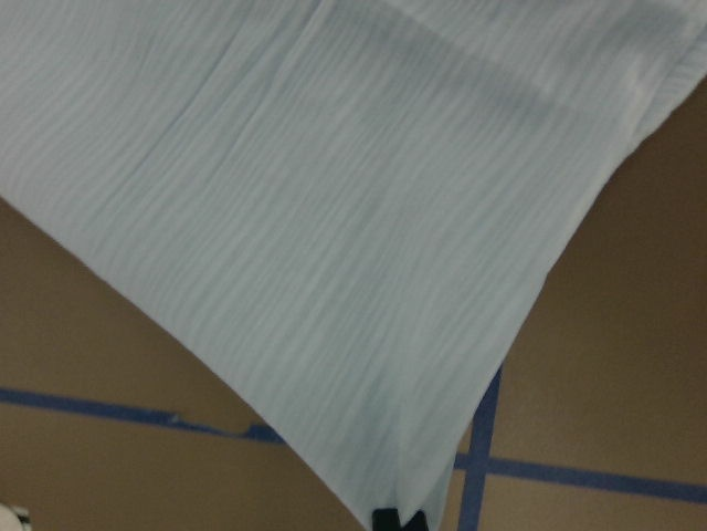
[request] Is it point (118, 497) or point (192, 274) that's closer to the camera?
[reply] point (192, 274)
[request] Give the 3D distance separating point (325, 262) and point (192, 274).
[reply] ~65mm
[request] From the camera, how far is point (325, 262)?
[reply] ~240mm
